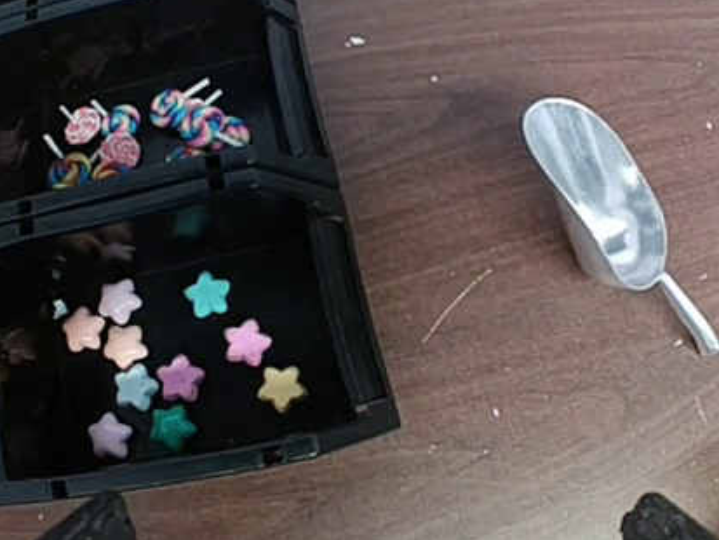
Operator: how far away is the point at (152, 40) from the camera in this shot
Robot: Approximately 30.3 centimetres
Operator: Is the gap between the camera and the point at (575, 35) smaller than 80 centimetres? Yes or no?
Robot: Yes
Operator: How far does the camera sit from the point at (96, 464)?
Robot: Approximately 26.7 centimetres
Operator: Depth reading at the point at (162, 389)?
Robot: Approximately 28.1 centimetres
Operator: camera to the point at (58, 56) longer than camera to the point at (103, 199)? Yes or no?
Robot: Yes
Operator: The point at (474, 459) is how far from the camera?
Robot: Approximately 29.1 centimetres
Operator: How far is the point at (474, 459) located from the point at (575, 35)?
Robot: Approximately 28.4 centimetres
